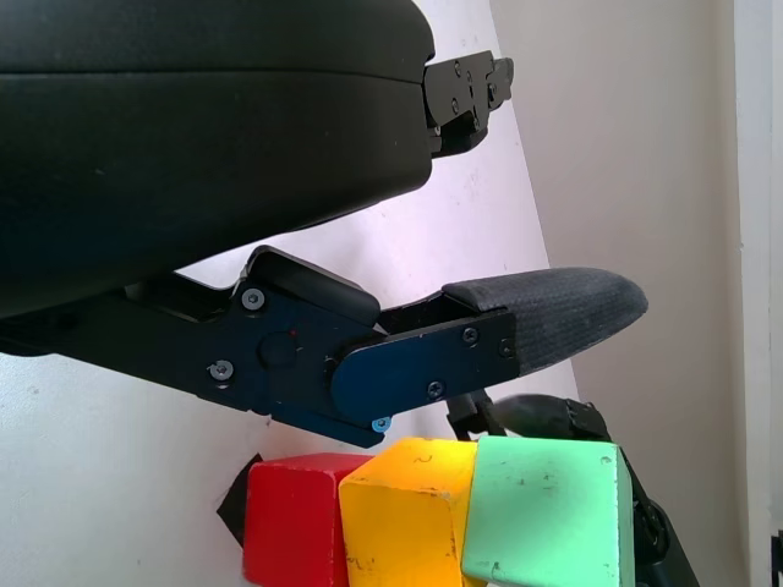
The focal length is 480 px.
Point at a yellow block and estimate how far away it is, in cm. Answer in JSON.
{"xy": [404, 502], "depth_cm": 16.7}
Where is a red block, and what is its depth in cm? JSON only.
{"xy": [295, 549], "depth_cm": 18.0}
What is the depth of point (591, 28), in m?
0.508
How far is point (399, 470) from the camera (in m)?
0.183
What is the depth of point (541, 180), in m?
0.596
